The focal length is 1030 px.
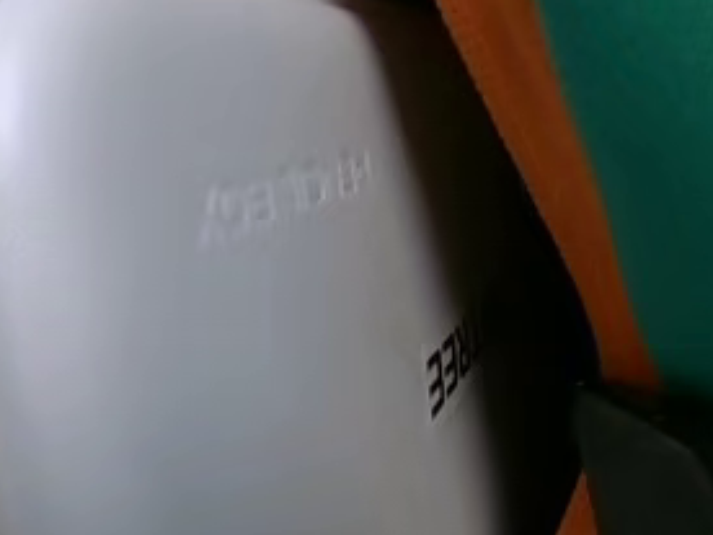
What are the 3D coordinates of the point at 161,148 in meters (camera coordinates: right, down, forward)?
(-0.014, -0.009, 0.075)

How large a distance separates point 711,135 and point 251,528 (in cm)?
5.6

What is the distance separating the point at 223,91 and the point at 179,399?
0.087 ft

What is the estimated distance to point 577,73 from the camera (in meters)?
0.105

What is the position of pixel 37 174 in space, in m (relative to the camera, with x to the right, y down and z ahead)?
(-0.020, -0.006, 0.063)

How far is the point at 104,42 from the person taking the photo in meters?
0.071

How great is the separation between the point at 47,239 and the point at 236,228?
0.023 m

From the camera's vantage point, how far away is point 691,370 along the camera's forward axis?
11.2cm

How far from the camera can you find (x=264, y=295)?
0.088 meters

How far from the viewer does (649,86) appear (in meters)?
0.102

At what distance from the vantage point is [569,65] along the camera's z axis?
0.344 ft

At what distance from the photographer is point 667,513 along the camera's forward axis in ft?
0.317

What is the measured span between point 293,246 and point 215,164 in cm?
1.5

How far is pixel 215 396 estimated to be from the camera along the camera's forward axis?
0.259 feet

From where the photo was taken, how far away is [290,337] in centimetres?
9.2

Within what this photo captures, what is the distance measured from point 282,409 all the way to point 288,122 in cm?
2.6

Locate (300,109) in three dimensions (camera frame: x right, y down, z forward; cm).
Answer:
(-0.5, -1.5, 10.0)
